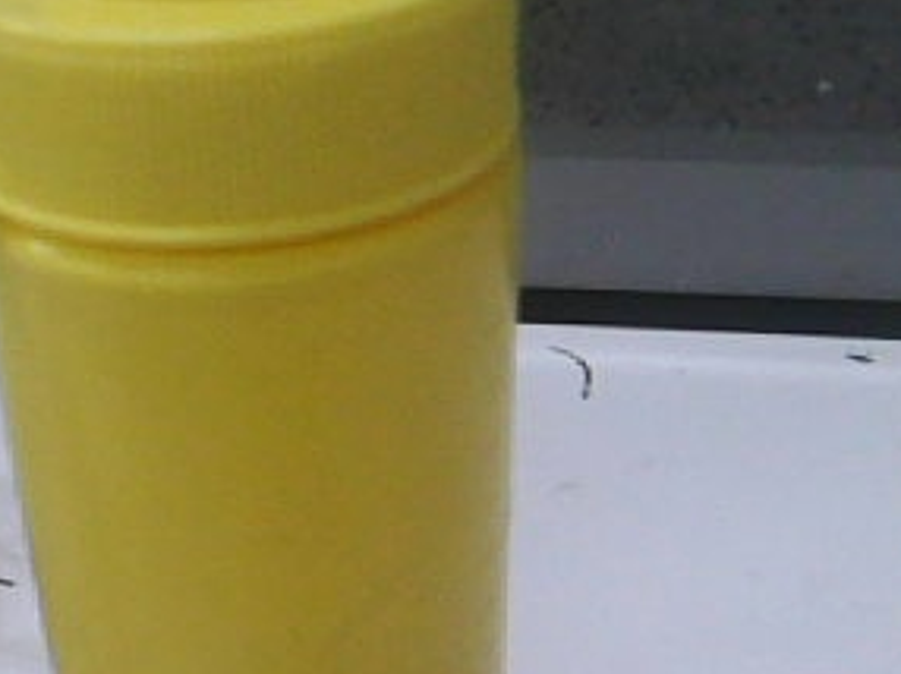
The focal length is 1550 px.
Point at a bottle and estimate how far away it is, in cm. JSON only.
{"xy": [225, 55], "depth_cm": 14.1}
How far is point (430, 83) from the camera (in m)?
0.145
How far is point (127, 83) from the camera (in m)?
0.144
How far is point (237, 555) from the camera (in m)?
0.173
